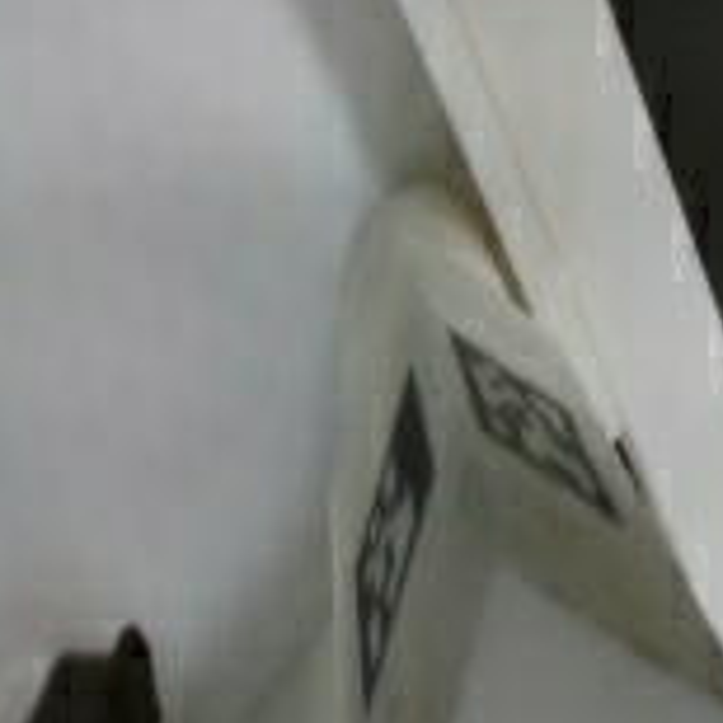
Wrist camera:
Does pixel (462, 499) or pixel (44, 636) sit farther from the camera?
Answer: pixel (44, 636)
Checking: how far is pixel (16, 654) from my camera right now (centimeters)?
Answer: 16.4
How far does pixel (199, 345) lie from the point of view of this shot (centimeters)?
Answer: 15.3
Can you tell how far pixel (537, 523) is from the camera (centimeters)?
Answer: 7.3
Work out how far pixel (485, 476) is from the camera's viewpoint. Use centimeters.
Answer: 7.4
